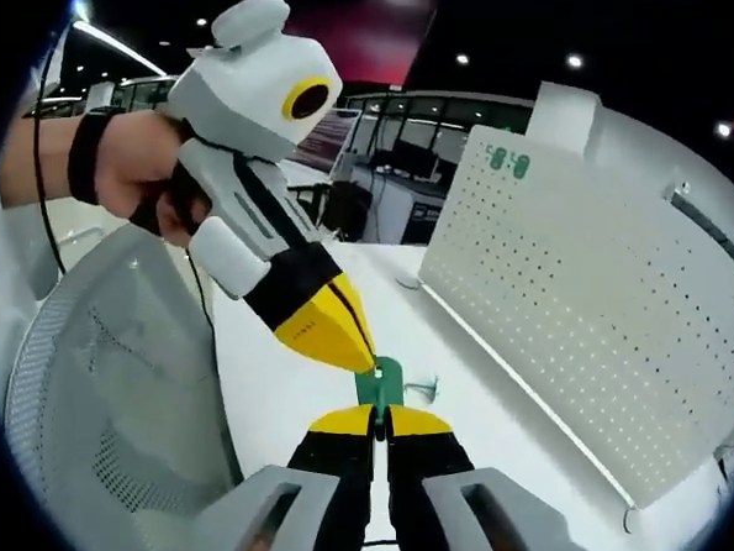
Relative to the camera, is the surface at (204, 363) nearer than the surface at (353, 263)?
(A) Yes
(B) No
-> (A) Yes
Relative to the camera, is the surface at (353, 349) nearer than the surface at (439, 161)?
(A) No
(B) Yes
-> (B) Yes
Relative to the camera, is the surface at (350, 268) nearer than the surface at (328, 122)?
(A) No
(B) Yes
-> (B) Yes
In this picture, how far from the camera is the surface at (580, 157)?
(A) 48.0 cm
(B) 14.1 cm
(C) 26.1 cm
-> (C) 26.1 cm
